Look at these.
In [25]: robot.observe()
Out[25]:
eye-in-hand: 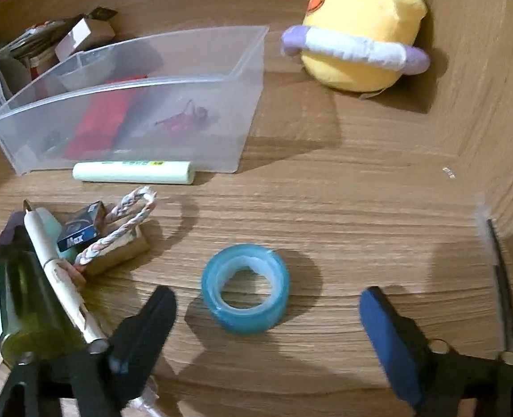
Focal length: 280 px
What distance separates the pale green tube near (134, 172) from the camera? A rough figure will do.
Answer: 18cm
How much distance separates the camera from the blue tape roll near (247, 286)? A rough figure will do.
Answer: 13cm
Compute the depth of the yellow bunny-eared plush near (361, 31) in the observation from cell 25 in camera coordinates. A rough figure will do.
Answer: 19cm
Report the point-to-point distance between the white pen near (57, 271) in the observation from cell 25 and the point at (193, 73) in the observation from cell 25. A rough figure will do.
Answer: 26cm
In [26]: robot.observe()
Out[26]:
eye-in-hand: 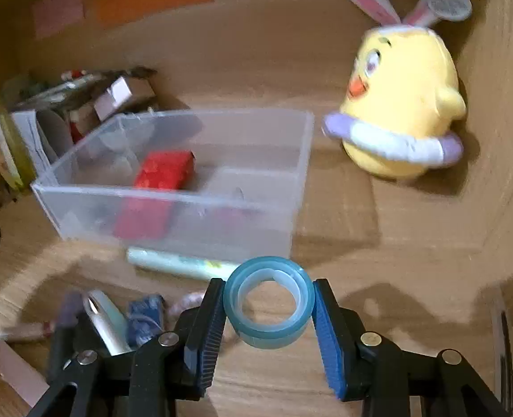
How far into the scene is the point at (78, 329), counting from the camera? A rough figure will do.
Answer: 15cm
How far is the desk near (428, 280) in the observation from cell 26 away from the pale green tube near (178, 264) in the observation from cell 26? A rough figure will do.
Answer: 20cm
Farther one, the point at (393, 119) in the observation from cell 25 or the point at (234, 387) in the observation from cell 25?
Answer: the point at (393, 119) in the observation from cell 25
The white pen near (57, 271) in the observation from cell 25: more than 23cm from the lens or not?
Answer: nope
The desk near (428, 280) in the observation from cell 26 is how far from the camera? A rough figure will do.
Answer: 19cm
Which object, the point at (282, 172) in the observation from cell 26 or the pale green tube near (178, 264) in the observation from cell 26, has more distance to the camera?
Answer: the point at (282, 172) in the observation from cell 26
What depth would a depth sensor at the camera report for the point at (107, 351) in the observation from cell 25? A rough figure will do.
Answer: 7cm
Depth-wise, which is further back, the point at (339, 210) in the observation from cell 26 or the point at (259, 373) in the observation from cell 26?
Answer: the point at (339, 210) in the observation from cell 26
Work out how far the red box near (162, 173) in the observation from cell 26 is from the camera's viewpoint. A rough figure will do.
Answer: 29cm
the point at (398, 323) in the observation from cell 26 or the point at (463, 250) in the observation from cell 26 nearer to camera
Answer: the point at (398, 323) in the observation from cell 26
